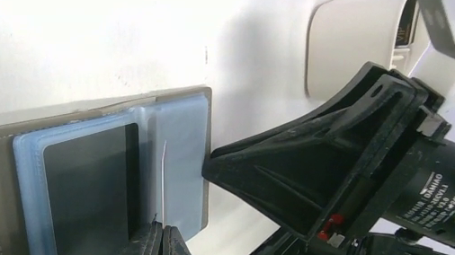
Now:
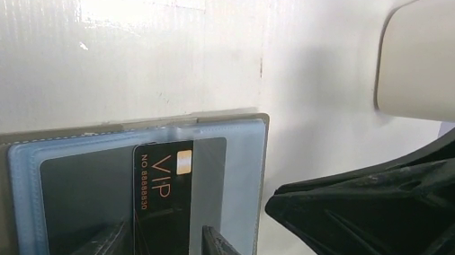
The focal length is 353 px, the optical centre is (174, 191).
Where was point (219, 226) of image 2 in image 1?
[178, 199]
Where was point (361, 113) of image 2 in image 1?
[294, 99]
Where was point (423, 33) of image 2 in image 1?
[341, 28]
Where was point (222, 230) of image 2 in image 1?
[181, 203]
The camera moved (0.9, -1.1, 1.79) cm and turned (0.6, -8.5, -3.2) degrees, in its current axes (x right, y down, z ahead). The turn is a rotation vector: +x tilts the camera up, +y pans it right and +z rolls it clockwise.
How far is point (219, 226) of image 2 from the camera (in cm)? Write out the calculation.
Match in image 1: (178, 199)
Lens distortion: small
Without the rotation = (178, 199) rotated by (-0.6, 8.5, 3.2) degrees = (230, 205)
Shift in y = 205 - 226 = -21 px
Pixels from centre = 205 - 191 = 14 px
Depth = (focal length × move down - pixels from centre × move ahead) / shift = (353 × (-1.1) - 14 × 1.79) / (-21) = (-388.3 - 25.06) / (-21) = -413.36 / (-21) = 19.7 cm
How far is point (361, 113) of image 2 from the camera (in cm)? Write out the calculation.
Match in image 1: (294, 99)
Lens distortion: small
Without the rotation = (294, 99) rotated by (-0.6, 8.5, 3.2) degrees = (361, 106)
Shift in y = 106 - 113 = -7 px, too small to triangulate
Depth by eye ≈ 31.8 cm
